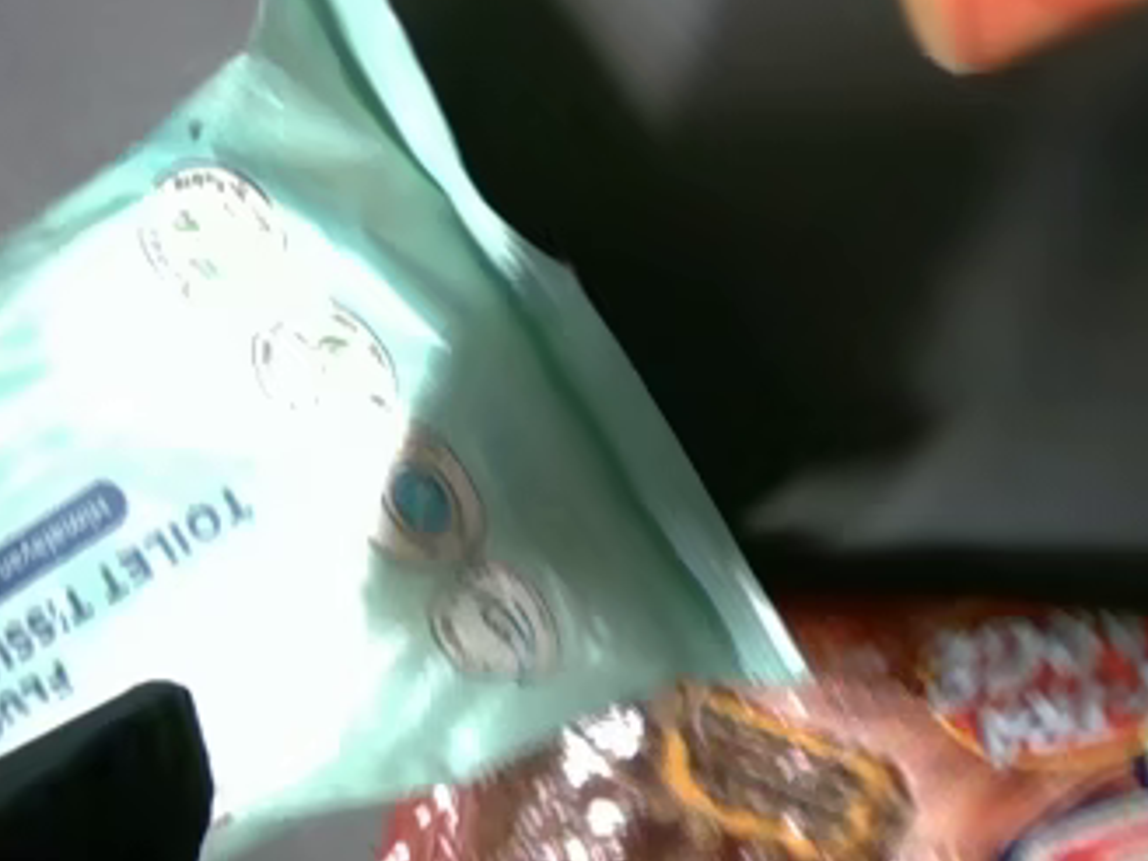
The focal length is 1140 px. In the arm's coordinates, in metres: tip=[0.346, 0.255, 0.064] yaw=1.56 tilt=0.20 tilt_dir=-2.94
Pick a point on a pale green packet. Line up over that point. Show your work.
Pale green packet: at (253, 456)
Spot straight below the gripper: (740, 626)
Offset right in the picture ≈ -0.049 m
Offset up in the picture ≈ 0.016 m
Picture right, in the arm's axes = (cos(yaw), sin(yaw)) = (cos(1.56), sin(1.56)) = (0.011, 1.000)
Picture up, in the arm's axes = (-sin(yaw), cos(yaw)) = (-1.000, 0.011)
Move = offset right × picture right + offset up × picture up = -0.049 × (0.011, 1.000) + 0.016 × (-1.000, 0.011) = (-0.017, -0.049) m
New position = tip + move = (0.346, 0.255) + (-0.017, -0.049) = (0.329, 0.206) m
Distance to move = √((-0.017)² + (-0.049)²) = 0.052 m
Lined up before the move (within 0.02 m)? 0.052 ≥ 0.02, so no
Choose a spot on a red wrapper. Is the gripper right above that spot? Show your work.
Red wrapper: at (1006, 785)
Spot straight below the gripper: (740, 626)
Offset right in the picture ≈ 0.029 m
Offset up in the picture ≈ -0.021 m
Picture right, in the arm's axes = (cos(yaw), sin(yaw)) = (cos(1.56), sin(1.56)) = (0.011, 1.000)
Picture up, in the arm's axes = (-sin(yaw), cos(yaw)) = (-1.000, 0.011)
Move = offset right × picture right + offset up × picture up = 0.029 × (0.011, 1.000) + (-0.021) × (-1.000, 0.011) = (0.021, 0.029) m
New position = tip + move = (0.346, 0.255) + (0.021, 0.029) = (0.367, 0.284) m
Distance to move = √(0.021² + 0.029²) = 0.036 m
Lined up (within 0.02 m)? 0.036 ≥ 0.02, so no
